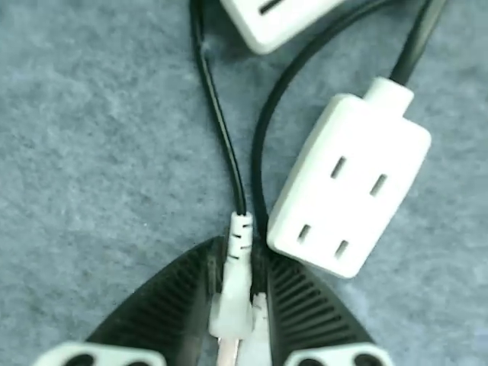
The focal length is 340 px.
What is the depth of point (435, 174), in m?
0.114
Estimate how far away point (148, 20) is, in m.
0.099
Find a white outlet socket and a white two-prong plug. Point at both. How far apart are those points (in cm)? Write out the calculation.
White outlet socket: at (348, 207), depth ~ 9.6 cm
White two-prong plug: at (237, 293), depth ~ 11.5 cm
Difference in the image plane ~ 4.4 cm
Depth difference = 11.5 - 9.6 = 1.9 cm
Total distance = sqrt(difference in the image plane**2 + depth difference**2) = sqrt(4.4**2 + 1.9**2) = 4.8 cm
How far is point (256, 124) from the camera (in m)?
0.108
